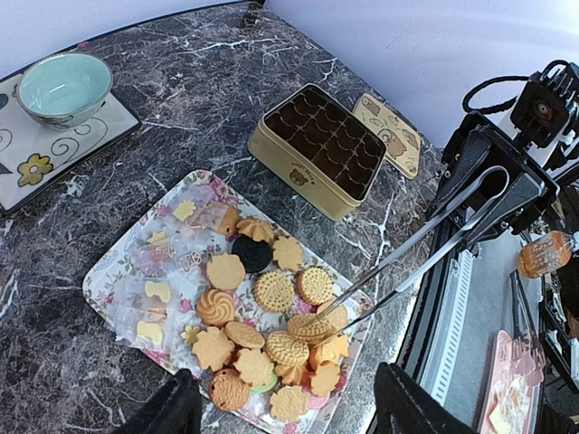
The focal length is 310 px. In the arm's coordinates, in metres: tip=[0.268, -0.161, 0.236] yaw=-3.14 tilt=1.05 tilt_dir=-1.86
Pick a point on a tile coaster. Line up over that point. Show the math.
Tile coaster: pixel (37, 154)
Going straight down, the gripper lands at: (185, 385)
Offset right in the image ≈ -0.223 m
Offset up in the image ≈ 0.214 m
Image right, in the arm's axes = (cos(yaw), sin(yaw)) = (cos(-3.14), sin(-3.14)) = (-1.000, -0.002)
Image up, in the arm's axes = (-sin(yaw), cos(yaw)) = (0.002, -1.000)
Move = offset right · image right + offset up · image up = -0.223 · (-1.000, -0.002) + 0.214 · (0.002, -1.000) = (0.223, -0.214) m
New position = tip + move = (0.268, -0.161) + (0.223, -0.214) = (0.491, -0.375) m
Distance to move = √(0.223² + (-0.214)²) = 0.309 m
Lined up before moving (within 0.02 m)? 0.309 ≥ 0.02, so no
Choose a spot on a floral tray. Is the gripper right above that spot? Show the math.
Floral tray: pixel (113, 267)
Going straight down, the gripper lands at: (185, 385)
Offset right in the image ≈ -0.088 m
Offset up in the image ≈ 0.106 m
Image right, in the arm's axes = (cos(yaw), sin(yaw)) = (cos(-3.14), sin(-3.14)) = (-1.000, -0.002)
Image up, in the arm's axes = (-sin(yaw), cos(yaw)) = (0.002, -1.000)
Move = offset right · image right + offset up · image up = -0.088 · (-1.000, -0.002) + 0.106 · (0.002, -1.000) = (0.088, -0.106) m
New position = tip + move = (0.268, -0.161) + (0.088, -0.106) = (0.356, -0.267) m
Distance to move = √(0.088² + (-0.106)²) = 0.138 m
Lined up (within 0.02 m)? 0.138 ≥ 0.02, so no
